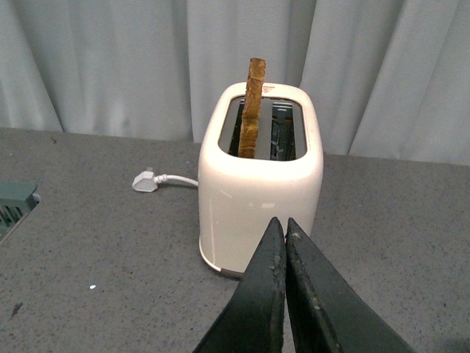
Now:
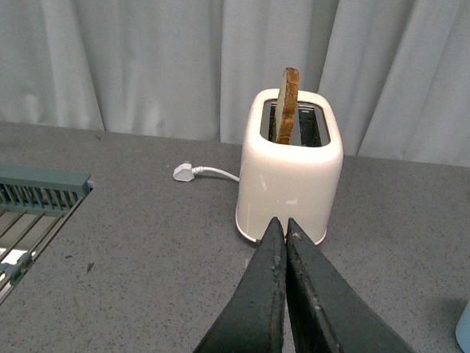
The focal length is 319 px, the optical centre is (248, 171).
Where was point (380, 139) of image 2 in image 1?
[373, 136]
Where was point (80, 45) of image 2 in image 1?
[21, 33]
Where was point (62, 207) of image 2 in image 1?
[8, 223]
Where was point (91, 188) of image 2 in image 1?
[37, 202]
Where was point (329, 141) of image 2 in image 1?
[305, 151]
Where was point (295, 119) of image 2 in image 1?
[264, 123]
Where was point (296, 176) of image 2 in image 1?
[263, 198]
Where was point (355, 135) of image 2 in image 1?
[346, 132]
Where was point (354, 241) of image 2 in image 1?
[341, 264]
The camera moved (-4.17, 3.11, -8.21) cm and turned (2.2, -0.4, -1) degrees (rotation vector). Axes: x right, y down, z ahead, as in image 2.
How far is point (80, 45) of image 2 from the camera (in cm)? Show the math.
Same point in image 1: (21, 33)
Lens distortion: small
Without the rotation = (21, 33) rotated by (-2.2, 0.4, 1) degrees = (30, 44)
Disparity in x = 30 - 80 = -50 px
Pixels from centre = 30 - 248 = -218 px
Depth = (focal length · move right - pixels from centre · move ahead) / disparity = (319 · (-4.17) - (-218) · (-8.21)) / (-50) = (-1330.23 - 1789.78) / (-50) = -3120.01 / (-50) = 62.4 cm
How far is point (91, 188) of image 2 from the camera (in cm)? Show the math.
Same point in image 1: (37, 202)
Lens distortion: small
Without the rotation = (37, 202) rotated by (-2.2, 0.4, 1) degrees = (39, 211)
Disparity in x = 39 - 91 = -52 px
Pixels from centre = 39 - 248 = -209 px
Depth = (focal length · move right - pixels from centre · move ahead) / disparity = (319 · (-4.17) - (-209) · (-8.21)) / (-52) = (-1330.23 - 1715.89) / (-52) = -3046.12 / (-52) = 58.6 cm
